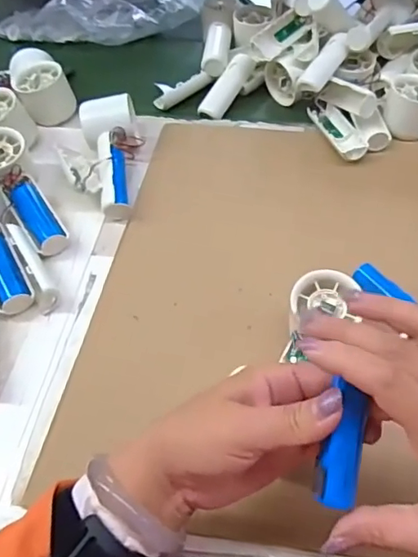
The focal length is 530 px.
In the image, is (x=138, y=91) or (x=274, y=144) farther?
(x=138, y=91)

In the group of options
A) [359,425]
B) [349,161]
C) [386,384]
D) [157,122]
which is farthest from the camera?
[157,122]

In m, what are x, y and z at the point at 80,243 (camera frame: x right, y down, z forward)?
(-0.126, -0.036, 0.538)

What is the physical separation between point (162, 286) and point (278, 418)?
241 mm

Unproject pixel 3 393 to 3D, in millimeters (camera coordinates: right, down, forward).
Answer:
(-164, 91, 457)

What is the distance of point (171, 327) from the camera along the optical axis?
1.553 ft

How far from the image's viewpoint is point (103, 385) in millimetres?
450

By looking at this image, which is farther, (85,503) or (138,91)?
(138,91)

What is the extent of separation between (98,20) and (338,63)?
309 mm

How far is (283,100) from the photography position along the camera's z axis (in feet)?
2.056

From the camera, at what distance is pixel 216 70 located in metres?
0.642

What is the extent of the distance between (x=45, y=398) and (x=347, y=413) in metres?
0.270

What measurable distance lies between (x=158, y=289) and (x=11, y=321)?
131 mm

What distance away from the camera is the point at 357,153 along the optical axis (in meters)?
0.540

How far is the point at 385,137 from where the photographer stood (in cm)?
54.0

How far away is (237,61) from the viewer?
62.5cm

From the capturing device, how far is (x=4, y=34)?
0.761m

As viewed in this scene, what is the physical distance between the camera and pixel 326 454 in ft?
0.908

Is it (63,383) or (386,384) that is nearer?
(386,384)

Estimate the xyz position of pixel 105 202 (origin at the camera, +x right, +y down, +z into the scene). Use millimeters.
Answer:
(-101, -76, 528)

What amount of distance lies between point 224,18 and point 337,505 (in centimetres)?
62.7

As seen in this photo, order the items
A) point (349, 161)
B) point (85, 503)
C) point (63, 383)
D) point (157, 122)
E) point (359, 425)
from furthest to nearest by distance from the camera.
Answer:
point (157, 122)
point (349, 161)
point (63, 383)
point (85, 503)
point (359, 425)

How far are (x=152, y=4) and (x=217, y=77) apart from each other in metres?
0.170
